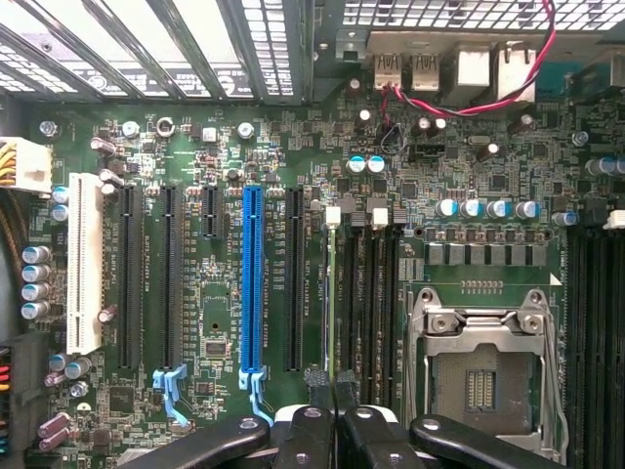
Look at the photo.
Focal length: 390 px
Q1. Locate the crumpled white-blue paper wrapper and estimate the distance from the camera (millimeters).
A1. There isn't a crumpled white-blue paper wrapper in this view.

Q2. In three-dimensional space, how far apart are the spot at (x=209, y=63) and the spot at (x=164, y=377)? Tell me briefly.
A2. My estimate is 141 millimeters.

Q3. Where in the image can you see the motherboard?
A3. (x=214, y=127)

